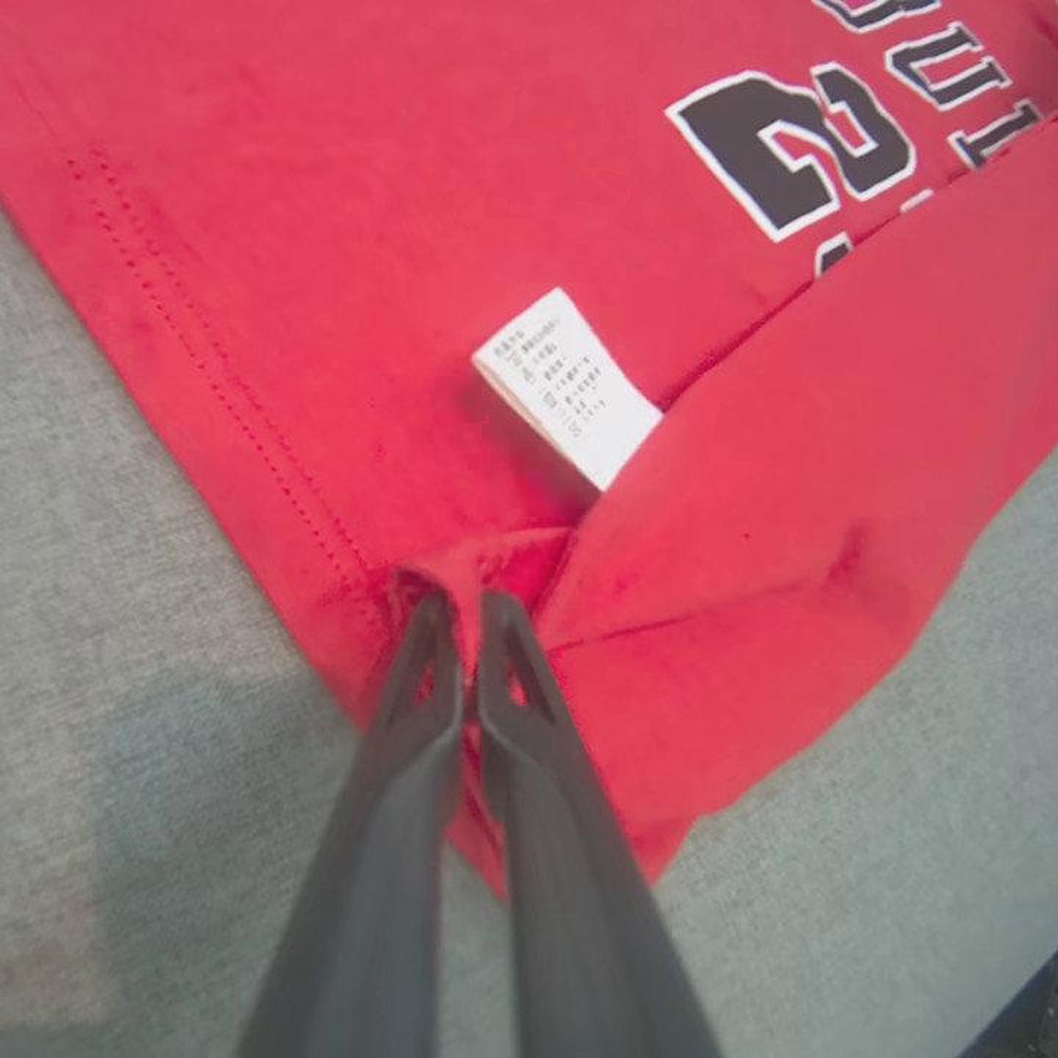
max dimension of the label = 3.3cm
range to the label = 13.1cm
